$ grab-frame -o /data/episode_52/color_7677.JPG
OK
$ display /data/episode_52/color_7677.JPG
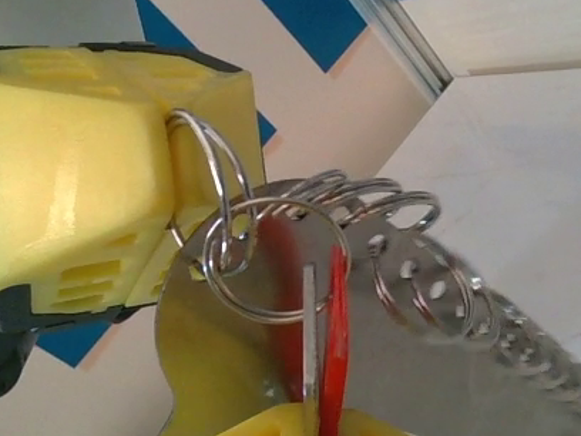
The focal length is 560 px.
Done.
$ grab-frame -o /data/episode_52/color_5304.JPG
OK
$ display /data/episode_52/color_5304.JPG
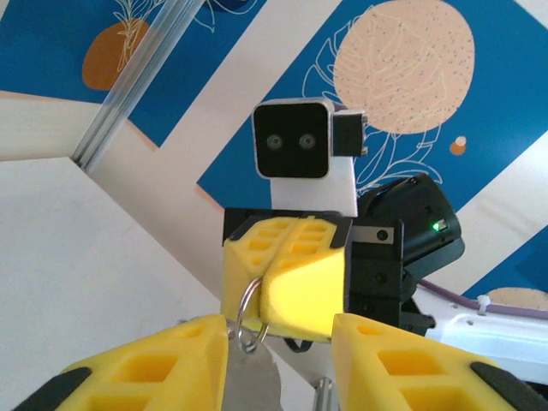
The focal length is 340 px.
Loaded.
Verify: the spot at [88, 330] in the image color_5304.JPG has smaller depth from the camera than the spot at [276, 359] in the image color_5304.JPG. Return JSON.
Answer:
{"answer": true}
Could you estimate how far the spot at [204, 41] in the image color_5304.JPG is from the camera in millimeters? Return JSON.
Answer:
{"answer_mm": 666}
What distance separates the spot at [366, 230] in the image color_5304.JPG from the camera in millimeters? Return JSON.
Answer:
{"answer_mm": 184}
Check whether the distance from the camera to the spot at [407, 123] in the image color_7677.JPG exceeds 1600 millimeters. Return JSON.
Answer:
{"answer": false}
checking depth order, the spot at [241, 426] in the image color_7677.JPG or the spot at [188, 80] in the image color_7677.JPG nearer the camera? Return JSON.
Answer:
{"answer": "spot at [241, 426] in the image color_7677.JPG"}
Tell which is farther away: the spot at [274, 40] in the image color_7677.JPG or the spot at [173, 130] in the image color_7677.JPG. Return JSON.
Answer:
{"answer": "spot at [274, 40] in the image color_7677.JPG"}
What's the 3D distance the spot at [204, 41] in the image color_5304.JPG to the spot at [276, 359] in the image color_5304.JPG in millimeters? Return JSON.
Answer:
{"answer_mm": 652}
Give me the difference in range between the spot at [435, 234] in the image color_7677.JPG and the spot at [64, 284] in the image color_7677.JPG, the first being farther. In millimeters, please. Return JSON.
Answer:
{"answer_mm": 513}
